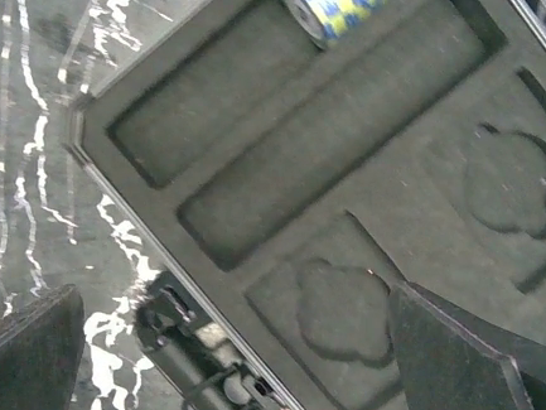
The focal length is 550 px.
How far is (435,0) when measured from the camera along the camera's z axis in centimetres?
27.7

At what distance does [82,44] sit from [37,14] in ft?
0.097

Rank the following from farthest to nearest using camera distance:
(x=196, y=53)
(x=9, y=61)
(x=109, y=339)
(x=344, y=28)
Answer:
1. (x=109, y=339)
2. (x=9, y=61)
3. (x=196, y=53)
4. (x=344, y=28)

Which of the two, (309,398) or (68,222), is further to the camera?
(68,222)

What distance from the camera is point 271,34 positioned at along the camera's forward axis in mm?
275

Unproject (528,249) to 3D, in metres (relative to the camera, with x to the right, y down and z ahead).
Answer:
(0.130, 0.023, 0.284)

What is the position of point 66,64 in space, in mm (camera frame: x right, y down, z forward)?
(-116, -78, 302)

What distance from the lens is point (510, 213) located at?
29.1 cm

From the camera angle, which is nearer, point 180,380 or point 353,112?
point 353,112

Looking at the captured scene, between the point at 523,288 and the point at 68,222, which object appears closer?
the point at 523,288

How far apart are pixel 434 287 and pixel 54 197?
213mm

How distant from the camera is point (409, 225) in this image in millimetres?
267

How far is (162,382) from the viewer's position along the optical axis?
1.067 ft

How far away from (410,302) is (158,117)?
0.185m

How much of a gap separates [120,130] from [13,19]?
0.316ft

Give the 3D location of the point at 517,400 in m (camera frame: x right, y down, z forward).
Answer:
(0.036, 0.029, 0.081)

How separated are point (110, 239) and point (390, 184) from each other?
161mm

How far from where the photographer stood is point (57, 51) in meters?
0.300

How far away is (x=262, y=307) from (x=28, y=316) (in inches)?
6.84

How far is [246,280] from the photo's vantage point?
266 mm

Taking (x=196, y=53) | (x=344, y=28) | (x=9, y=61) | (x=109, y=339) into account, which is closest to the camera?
(x=344, y=28)

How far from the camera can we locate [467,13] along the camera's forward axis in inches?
10.77

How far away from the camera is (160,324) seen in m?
0.296
